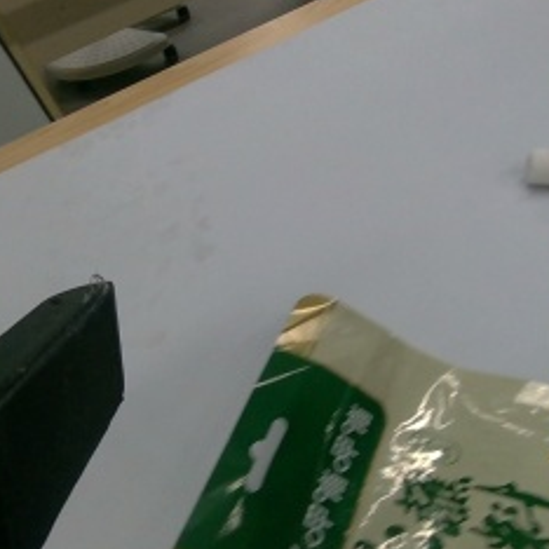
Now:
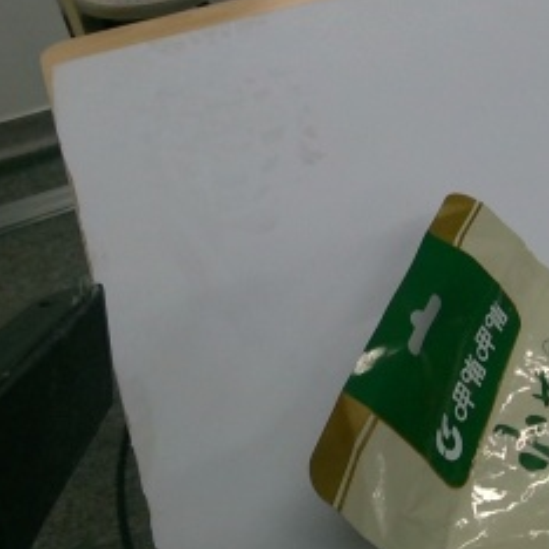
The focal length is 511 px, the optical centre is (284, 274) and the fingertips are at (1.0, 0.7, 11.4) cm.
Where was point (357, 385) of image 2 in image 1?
[189, 540]
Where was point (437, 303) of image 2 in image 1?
[282, 427]
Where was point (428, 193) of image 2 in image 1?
[298, 283]
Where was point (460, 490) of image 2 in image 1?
out of view
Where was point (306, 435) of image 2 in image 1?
out of view
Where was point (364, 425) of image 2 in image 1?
out of view
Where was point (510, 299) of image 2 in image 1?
[372, 396]
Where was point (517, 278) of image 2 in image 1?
[381, 370]
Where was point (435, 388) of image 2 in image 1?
[281, 520]
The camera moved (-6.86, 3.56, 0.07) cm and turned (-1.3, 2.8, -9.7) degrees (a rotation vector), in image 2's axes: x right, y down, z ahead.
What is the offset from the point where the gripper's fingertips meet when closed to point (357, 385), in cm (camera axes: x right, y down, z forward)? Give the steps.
Same point in image 1: (189, 540)
Lens distortion: small
Without the rotation = (189, 540) rotated by (1.3, -2.8, 9.7) degrees = (121, 507)
Parallax in x = 121 - 357 = -236 px
Pixels from centre = 121 - 284 = -163 px
Depth = (focal length · move right - pixels from centre · move ahead) / parallax = (511 · (-6.86) - (-163) · 0.07) / (-236) = (-3505.46 - (-11.41)) / (-236) = -3494.05 / (-236) = 14.8 cm
Right of the camera = (x - centre x) · depth / focal length = (357 - 284) · 14.8 / 511 = 2.1 cm
Down from the camera = (y - centre y) · depth / focal length = (385 - 274) · 14.8 / 511 = 3.2 cm
From the fingertips = (right, down, depth) - fingertips = (2.1, 3.2, 14.8) - (1.0, 0.7, 11.4) = (1.1, 2.5, 3.4) cm
Between the fingers? no
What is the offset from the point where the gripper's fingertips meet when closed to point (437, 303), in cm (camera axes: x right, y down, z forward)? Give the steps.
Same point in image 1: (282, 427)
Lens distortion: small
Without the rotation = (282, 427) rotated by (1.3, -2.8, 9.7) degrees = (233, 410)
Parallax in x = 233 - 437 = -204 px
Pixels from centre = 233 - 284 = -51 px
Depth = (focal length · move right - pixels from centre · move ahead) / parallax = (511 · (-6.86) - (-51) · 0.07) / (-204) = (-3505.46 - (-3.57)) / (-204) = -3501.89 / (-204) = 17.2 cm
Right of the camera = (x - centre x) · depth / focal length = (437 - 284) · 17.2 / 511 = 5.1 cm
Down from the camera = (y - centre y) · depth / focal length = (303 - 274) · 17.2 / 511 = 1.0 cm
From the fingertips = (right, down, depth) - fingertips = (5.1, 1.0, 17.2) - (1.0, 0.7, 11.4) = (4.1, 0.3, 5.8) cm
Between the fingers? no
